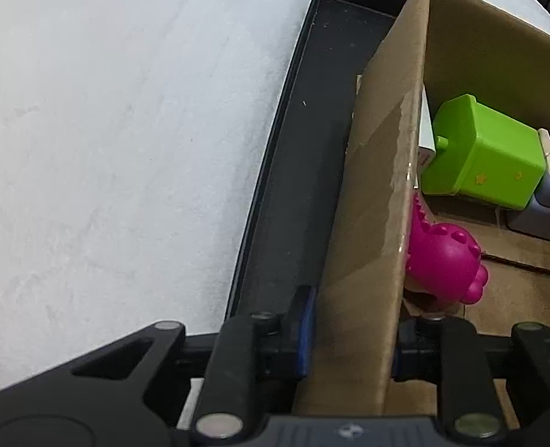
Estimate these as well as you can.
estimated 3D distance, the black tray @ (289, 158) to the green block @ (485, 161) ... 10.0 cm
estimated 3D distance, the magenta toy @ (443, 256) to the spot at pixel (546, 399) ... 12.1 cm
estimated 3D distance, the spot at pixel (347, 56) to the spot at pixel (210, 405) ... 25.0 cm
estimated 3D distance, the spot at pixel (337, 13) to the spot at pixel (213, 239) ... 18.8 cm
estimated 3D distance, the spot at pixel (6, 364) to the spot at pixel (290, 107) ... 20.0 cm
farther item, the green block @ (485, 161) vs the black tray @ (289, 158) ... The black tray
